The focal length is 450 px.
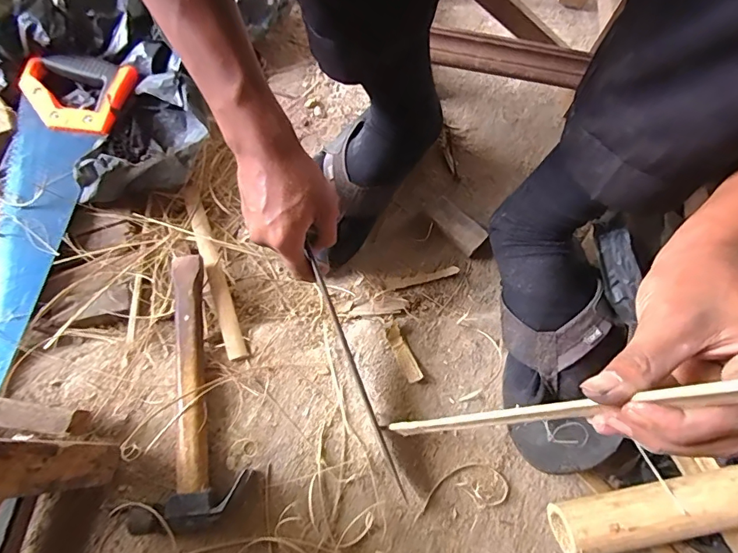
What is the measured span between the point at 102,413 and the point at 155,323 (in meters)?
0.094

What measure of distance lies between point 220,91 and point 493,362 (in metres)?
0.343

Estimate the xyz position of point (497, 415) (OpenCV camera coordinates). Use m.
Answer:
(0.080, 0.087, 0.277)

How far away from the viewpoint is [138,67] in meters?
0.555

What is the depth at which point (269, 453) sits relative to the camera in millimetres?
399

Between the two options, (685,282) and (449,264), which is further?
(449,264)

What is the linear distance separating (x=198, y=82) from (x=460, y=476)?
396 millimetres

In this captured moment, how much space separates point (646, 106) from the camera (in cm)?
26.2

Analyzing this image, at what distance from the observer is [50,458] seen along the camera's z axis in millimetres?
295

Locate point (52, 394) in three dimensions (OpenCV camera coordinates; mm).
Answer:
(-289, 108, 410)

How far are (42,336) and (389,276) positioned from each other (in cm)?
36.3

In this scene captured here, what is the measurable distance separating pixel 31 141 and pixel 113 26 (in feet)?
0.563

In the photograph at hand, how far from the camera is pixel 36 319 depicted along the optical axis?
0.439 metres

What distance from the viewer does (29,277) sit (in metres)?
0.450

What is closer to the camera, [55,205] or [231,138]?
[231,138]

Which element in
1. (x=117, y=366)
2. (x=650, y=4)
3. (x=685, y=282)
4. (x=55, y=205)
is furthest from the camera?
(x=55, y=205)

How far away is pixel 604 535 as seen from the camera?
1.143 feet

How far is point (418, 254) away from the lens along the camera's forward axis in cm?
51.8

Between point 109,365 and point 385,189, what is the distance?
0.326m

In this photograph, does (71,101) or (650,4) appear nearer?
(650,4)

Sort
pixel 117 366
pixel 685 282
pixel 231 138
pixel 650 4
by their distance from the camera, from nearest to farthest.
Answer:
pixel 685 282 → pixel 650 4 → pixel 231 138 → pixel 117 366

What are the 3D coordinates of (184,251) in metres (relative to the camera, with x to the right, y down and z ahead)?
(-0.201, -0.027, 0.491)

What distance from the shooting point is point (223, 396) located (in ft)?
1.363
